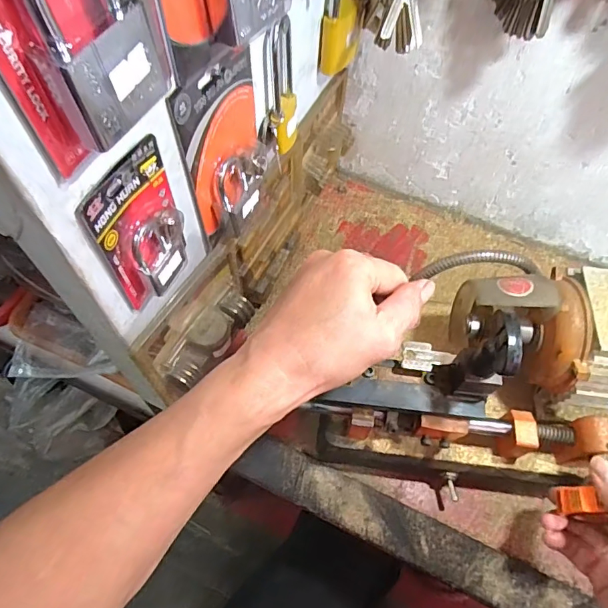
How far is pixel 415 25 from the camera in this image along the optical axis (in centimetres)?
38.5

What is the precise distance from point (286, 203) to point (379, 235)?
15.7 centimetres

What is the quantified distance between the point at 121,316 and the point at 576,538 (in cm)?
37.7

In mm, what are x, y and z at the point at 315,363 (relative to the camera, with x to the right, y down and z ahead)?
(6, 33, 261)

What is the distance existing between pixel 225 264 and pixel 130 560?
227mm

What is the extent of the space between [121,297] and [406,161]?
1.367 ft

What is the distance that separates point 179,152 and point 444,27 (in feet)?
1.016

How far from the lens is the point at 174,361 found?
0.378 meters

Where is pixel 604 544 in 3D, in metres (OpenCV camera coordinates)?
(0.227, 0.182, 0.351)

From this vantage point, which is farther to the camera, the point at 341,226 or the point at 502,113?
the point at 341,226

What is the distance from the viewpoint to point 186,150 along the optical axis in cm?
28.1

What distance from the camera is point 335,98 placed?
532 millimetres

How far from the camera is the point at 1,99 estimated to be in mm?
165

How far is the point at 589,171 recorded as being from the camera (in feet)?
1.586

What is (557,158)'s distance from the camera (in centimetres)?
48.9

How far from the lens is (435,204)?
0.614 metres

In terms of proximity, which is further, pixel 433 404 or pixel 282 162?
pixel 282 162

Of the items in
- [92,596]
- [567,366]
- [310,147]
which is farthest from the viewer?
[310,147]

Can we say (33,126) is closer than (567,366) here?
Yes

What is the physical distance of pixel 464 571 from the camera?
39.1 cm

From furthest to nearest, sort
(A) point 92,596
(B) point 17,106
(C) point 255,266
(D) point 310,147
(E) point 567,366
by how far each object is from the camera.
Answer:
(D) point 310,147, (C) point 255,266, (E) point 567,366, (A) point 92,596, (B) point 17,106

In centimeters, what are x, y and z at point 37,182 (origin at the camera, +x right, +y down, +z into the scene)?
(-11.2, -5.1, 19.5)

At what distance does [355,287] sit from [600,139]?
0.353 meters
